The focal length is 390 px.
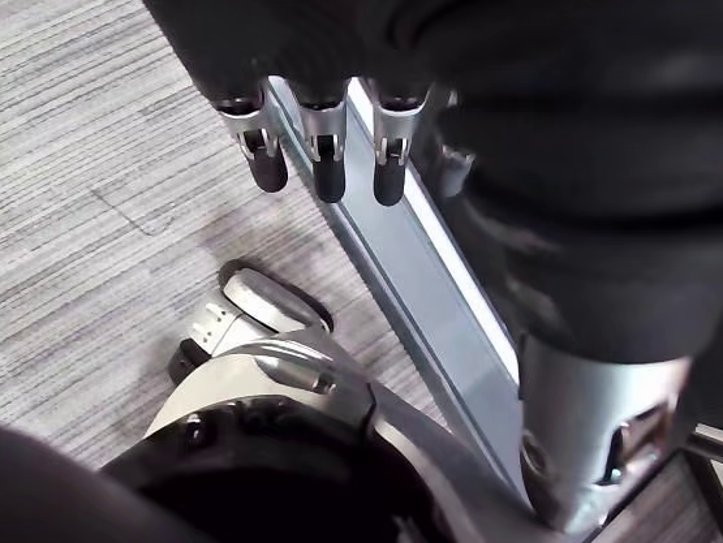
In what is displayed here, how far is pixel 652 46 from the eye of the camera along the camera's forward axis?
0.04m

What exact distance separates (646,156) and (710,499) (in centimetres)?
103.7

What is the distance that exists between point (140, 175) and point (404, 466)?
60.4 centimetres

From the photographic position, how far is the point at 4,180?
54.2 cm

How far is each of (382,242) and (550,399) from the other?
1.425 ft

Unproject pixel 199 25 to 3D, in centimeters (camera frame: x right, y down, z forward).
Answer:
(-3.3, -5.0, 8.6)

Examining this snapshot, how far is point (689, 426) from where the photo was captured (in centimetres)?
59.5

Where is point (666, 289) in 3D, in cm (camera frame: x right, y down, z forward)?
(4.6, 0.3, 5.9)

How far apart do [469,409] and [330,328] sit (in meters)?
0.23

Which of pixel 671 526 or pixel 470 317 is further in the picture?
pixel 671 526

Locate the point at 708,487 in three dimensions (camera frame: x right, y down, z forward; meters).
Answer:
(0.664, 0.414, 0.719)

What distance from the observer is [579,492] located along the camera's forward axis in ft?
0.28

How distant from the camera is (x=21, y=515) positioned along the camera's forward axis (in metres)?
0.06

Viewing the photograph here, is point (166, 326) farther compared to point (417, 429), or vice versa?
point (166, 326)

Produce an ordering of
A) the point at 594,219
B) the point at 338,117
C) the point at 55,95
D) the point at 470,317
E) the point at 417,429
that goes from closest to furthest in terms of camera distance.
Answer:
1. the point at 594,219
2. the point at 417,429
3. the point at 338,117
4. the point at 470,317
5. the point at 55,95

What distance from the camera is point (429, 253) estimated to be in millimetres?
516

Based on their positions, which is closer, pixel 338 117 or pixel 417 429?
pixel 417 429

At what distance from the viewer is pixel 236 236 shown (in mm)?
599

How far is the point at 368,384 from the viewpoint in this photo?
0.13m

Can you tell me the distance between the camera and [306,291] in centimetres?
61.7

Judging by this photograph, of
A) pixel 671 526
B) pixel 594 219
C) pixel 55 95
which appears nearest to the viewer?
pixel 594 219

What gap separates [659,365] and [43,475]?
10.2 cm

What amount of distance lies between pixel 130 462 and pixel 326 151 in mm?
130
